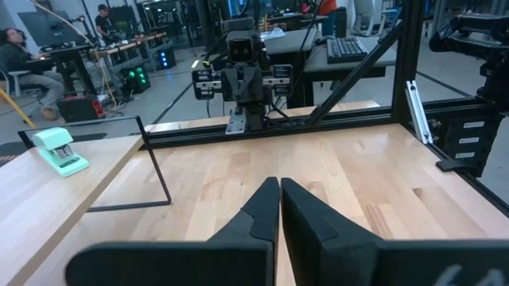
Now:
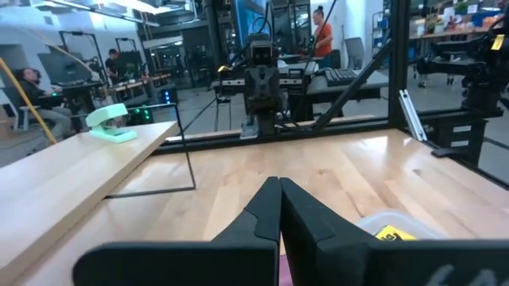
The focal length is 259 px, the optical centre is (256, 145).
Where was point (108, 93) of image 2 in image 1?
[100, 56]
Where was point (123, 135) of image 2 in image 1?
[71, 166]
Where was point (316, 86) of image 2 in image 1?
[315, 62]
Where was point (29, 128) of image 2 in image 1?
[21, 94]
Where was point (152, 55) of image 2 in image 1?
[146, 10]
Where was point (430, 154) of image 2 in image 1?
[435, 166]
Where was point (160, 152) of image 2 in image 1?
[140, 147]
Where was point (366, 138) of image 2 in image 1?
[364, 137]
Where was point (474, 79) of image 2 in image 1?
[495, 67]
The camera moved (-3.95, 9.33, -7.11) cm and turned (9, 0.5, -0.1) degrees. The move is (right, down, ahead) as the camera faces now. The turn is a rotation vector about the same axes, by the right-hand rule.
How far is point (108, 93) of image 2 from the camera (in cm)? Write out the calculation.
In image 1: (100, 56)
Lens distortion: small
Corrected for the turn = (100, 56) rotated by (-9, -0.5, 0.1) degrees = (103, 99)
Shift in y = 99 − 93 = 6 px, too small to triangulate
Depth by eye ≈ 429.9 cm
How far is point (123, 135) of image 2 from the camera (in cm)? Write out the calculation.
In image 1: (71, 166)
Lens distortion: small
Corrected for the turn = (71, 166) rotated by (-9, -0.5, 0.1) degrees = (63, 208)
Shift in y = 208 − 135 = 73 px
Pixels from centre = 208 − 145 = 63 px
Depth = (focal length × move down − pixels from centre × move ahead) ÷ shift = (259 × 9.33 − 63 × (-7.11)) ÷ 73 = (2416.47 − (-447.93)) ÷ 73 = 2864.4 ÷ 73 = 39.2 cm
